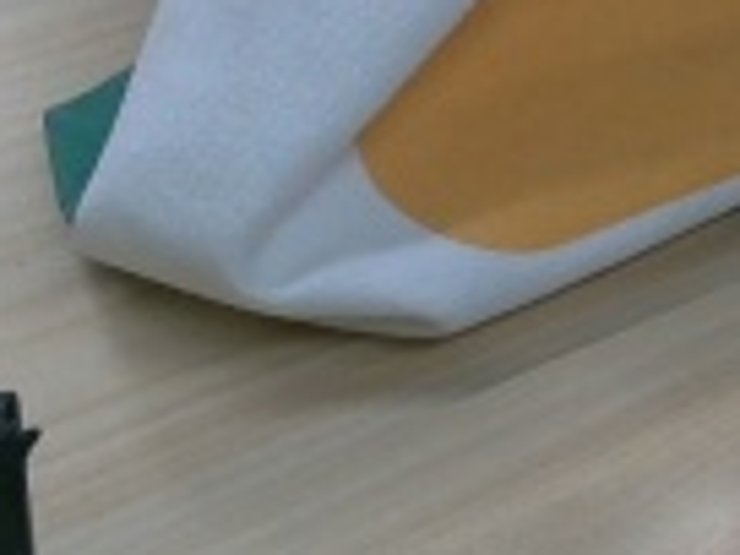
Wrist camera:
Prompt: what depth is point [655, 182] at
Measure in cm.
Response: approx. 19.6 cm

Prompt: Of point [187, 35] and point [89, 57], which lies nearer to the camera?
Response: point [187, 35]

Prompt: When you look at this photo, can you tell me which of the two, point [144, 193] or point [100, 57], is positioned farther away from the camera that took it?
Response: point [100, 57]

